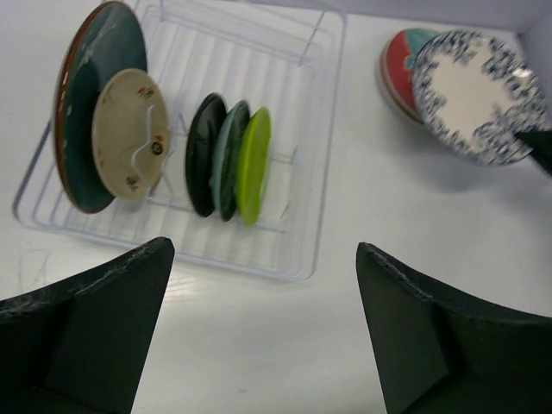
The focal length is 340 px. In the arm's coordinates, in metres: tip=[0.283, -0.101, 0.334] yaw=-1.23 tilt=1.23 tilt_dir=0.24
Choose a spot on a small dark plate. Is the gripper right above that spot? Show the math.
Small dark plate: at (210, 116)
Where the gripper would land: (202, 300)
Gap right in the image ~ -0.017 m (measured in the arm's xy plane; from this camera angle, the point appears right of the landing spot)
Gap up in the image ~ 0.188 m
Image right, in the arm's axes = (cos(yaw), sin(yaw)) = (cos(-1.23), sin(-1.23)) = (0.334, -0.942)
Image up, in the arm's axes = (-sin(yaw), cos(yaw)) = (0.942, 0.334)
Move = gap right * image right + gap up * image up = -0.017 * (0.334, -0.942) + 0.188 * (0.942, 0.334) = (0.171, 0.079) m
Goal = tip + move = (0.283, -0.101) + (0.171, 0.079) = (0.454, -0.022) m
Length of the move = sqrt(0.171**2 + 0.079**2) = 0.188 m
Lined up (within 0.02 m)? 0.188 >= 0.02, so no
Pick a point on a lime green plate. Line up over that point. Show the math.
Lime green plate: at (254, 159)
Where the gripper would land: (202, 300)
Gap right in the image ~ 0.033 m
Gap up in the image ~ 0.141 m
Image right, in the arm's axes = (cos(yaw), sin(yaw)) = (cos(-1.23), sin(-1.23)) = (0.334, -0.942)
Image up, in the arm's axes = (-sin(yaw), cos(yaw)) = (0.942, 0.334)
Move = gap right * image right + gap up * image up = 0.033 * (0.334, -0.942) + 0.141 * (0.942, 0.334) = (0.144, 0.016) m
Goal = tip + move = (0.283, -0.101) + (0.144, 0.016) = (0.427, -0.085) m
Length of the move = sqrt(0.144**2 + 0.016**2) = 0.145 m
Lined up before moving (within 0.02 m)? 0.145 >= 0.02, so no
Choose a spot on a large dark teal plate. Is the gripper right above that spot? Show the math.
Large dark teal plate: at (108, 45)
Where the gripper would land: (202, 300)
Gap right in the image ~ -0.122 m
Gap up in the image ~ 0.222 m
Image right, in the arm's axes = (cos(yaw), sin(yaw)) = (cos(-1.23), sin(-1.23)) = (0.334, -0.942)
Image up, in the arm's axes = (-sin(yaw), cos(yaw)) = (0.942, 0.334)
Move = gap right * image right + gap up * image up = -0.122 * (0.334, -0.942) + 0.222 * (0.942, 0.334) = (0.168, 0.189) m
Goal = tip + move = (0.283, -0.101) + (0.168, 0.189) = (0.451, 0.088) m
Length of the move = sqrt(0.168**2 + 0.189**2) = 0.253 m
Lined up (within 0.02 m)? 0.253 >= 0.02, so no
